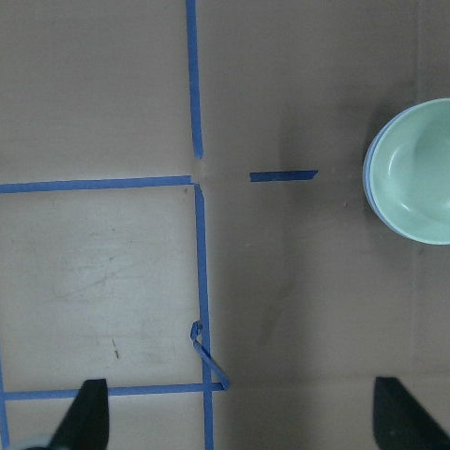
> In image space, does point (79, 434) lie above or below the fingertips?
Below.
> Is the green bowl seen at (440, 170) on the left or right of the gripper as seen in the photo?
Right.
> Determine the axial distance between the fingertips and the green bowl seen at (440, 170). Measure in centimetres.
31.2 cm.
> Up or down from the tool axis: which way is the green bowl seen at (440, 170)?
Up.
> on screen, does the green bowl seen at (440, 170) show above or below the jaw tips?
Above.
